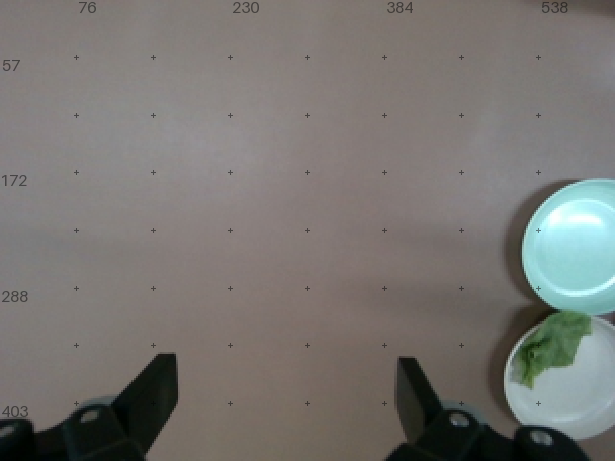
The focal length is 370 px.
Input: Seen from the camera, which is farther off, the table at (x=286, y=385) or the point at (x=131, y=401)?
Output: The table at (x=286, y=385).
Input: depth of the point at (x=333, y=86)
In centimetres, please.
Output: About 53.2 centimetres.
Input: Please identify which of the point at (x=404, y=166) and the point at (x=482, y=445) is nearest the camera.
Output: The point at (x=482, y=445).
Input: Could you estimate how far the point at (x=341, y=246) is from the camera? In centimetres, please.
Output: About 56.0 centimetres.
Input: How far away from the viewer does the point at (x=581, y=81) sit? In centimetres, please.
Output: About 52.2 centimetres.
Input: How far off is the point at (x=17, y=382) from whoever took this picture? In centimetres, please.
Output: About 60.1 centimetres.
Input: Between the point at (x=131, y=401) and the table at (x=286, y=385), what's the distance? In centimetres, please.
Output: About 51.0 centimetres.
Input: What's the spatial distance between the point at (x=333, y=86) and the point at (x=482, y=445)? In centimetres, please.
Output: About 51.1 centimetres.
